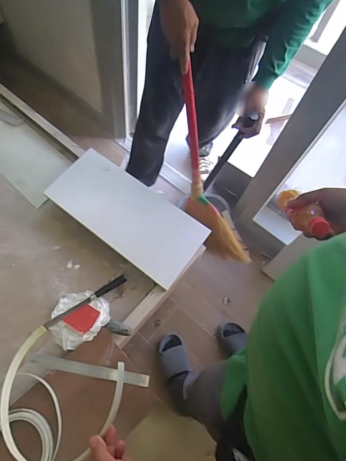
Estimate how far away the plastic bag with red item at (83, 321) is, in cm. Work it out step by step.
Endpoints: (73, 293), (73, 350)
True span ~ 17.4 cm
Span in the image = 350 - 293 = 57 px
Focal length ~ 310 px
Depth = focal length * true span / span in the image = 310 * 17.4 / 57 = 94.6 cm
